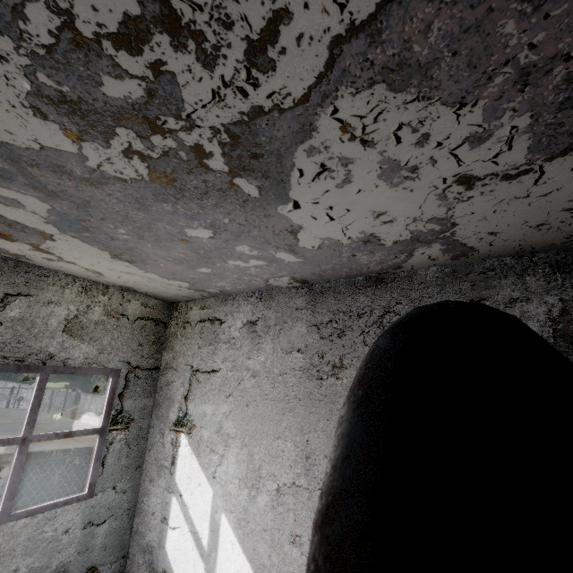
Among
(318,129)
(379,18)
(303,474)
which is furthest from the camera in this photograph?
(303,474)

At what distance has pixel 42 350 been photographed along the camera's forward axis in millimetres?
5340

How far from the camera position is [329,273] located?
16.7 feet

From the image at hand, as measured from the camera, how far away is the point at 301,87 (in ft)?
6.03

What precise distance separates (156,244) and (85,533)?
19.4ft

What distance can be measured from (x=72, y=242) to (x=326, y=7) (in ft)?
14.9

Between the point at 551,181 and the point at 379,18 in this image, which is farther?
the point at 551,181

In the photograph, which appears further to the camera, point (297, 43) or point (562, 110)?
point (562, 110)

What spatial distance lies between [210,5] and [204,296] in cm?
614

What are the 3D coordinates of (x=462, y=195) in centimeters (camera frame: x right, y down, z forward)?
(173, -89, 281)

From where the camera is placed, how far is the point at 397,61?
5.45 ft

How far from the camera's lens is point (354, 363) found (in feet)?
15.7

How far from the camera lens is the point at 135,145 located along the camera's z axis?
94.0 inches

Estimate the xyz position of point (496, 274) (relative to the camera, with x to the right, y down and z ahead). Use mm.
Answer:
(3009, -173, 4105)

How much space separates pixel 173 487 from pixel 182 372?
7.65 feet

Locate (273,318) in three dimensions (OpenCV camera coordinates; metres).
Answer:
(-0.27, 0.66, 5.93)

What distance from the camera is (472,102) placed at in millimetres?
1880

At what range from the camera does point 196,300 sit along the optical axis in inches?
289

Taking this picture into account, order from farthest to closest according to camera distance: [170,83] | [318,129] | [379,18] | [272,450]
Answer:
[272,450] > [318,129] > [170,83] > [379,18]

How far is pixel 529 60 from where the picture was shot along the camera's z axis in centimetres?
162

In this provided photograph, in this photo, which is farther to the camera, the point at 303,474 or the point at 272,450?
the point at 272,450

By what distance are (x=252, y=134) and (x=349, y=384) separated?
3994 mm

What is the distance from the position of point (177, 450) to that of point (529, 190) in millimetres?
7414
